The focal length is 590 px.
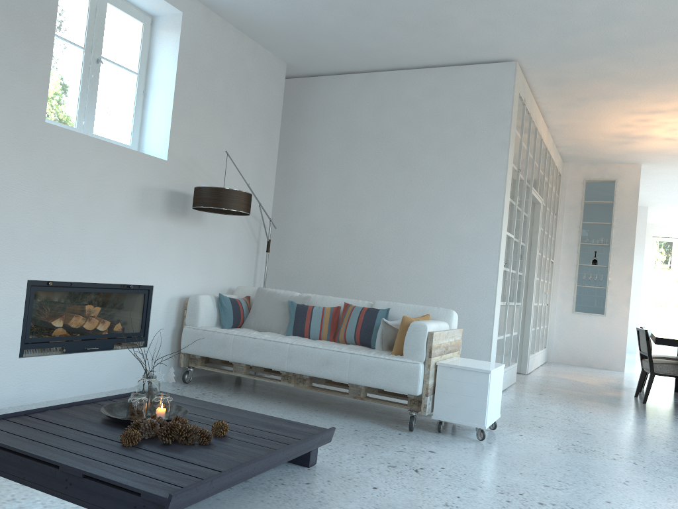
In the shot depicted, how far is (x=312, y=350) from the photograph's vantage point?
4364mm

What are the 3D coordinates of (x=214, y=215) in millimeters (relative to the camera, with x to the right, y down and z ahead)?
(-1138, -423, 5381)

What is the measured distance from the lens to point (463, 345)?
219 inches

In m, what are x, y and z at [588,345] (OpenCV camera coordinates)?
(3.94, 1.32, 9.28)

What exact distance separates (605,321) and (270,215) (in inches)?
233

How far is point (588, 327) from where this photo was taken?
930 cm

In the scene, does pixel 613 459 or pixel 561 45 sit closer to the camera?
pixel 613 459

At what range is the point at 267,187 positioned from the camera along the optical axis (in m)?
6.11

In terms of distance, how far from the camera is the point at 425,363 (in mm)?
4091

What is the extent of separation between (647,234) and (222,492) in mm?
15503

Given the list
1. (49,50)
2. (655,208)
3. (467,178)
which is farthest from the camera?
(655,208)

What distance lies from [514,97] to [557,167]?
3683 millimetres

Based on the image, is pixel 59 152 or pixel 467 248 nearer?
pixel 59 152

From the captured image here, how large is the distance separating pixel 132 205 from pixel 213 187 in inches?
24.5

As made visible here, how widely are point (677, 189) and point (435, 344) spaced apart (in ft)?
29.0

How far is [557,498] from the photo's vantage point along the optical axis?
300 cm

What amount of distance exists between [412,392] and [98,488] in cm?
230

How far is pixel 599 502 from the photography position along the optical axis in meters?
3.00

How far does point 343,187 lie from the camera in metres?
6.25

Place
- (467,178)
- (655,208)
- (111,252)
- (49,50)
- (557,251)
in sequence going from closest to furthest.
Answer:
(49,50), (111,252), (467,178), (557,251), (655,208)

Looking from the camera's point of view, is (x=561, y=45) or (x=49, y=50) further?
(x=561, y=45)

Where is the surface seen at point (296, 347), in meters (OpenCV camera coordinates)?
(-0.32, 0.65, 4.43)

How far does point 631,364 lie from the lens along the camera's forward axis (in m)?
10.4
